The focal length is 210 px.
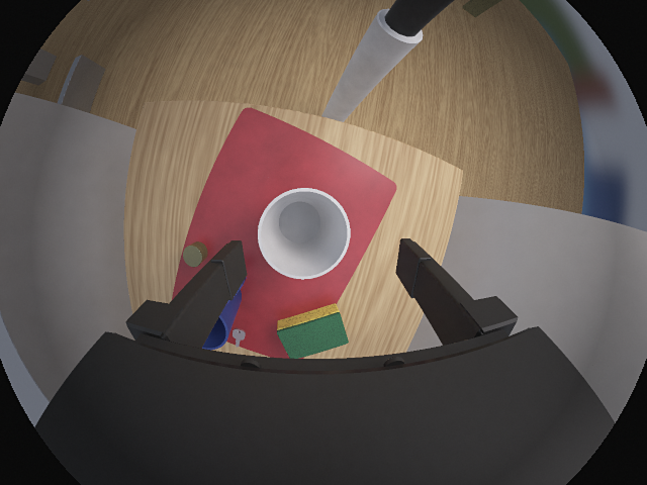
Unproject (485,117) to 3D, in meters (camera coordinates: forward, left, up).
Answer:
(1.000, -1.128, 0.868)

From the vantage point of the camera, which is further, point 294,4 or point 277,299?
point 294,4

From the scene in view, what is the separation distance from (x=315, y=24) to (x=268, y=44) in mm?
298

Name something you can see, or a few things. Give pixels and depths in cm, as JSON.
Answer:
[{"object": "cup", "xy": [303, 233], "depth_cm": 28.5}, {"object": "cylinder", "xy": [195, 254], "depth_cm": 24.6}, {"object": "key", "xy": [239, 335], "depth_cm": 30.6}, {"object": "sponge", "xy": [312, 331], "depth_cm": 29.1}]

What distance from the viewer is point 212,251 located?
27.3cm

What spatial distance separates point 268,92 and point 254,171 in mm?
836

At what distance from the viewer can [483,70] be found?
0.909m

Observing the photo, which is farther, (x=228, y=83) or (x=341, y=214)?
(x=228, y=83)

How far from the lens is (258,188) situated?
0.265m

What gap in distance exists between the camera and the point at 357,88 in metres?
0.428

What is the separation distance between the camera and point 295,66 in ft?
2.585

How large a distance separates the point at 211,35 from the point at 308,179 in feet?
4.085

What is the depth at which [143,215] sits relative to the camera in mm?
241

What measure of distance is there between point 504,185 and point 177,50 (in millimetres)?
2305

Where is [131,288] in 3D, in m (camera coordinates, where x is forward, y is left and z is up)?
(0.260, 0.333, -0.080)

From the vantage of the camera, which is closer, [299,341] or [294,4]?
[299,341]

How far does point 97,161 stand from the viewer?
0.885 ft

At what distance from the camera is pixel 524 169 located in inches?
45.52
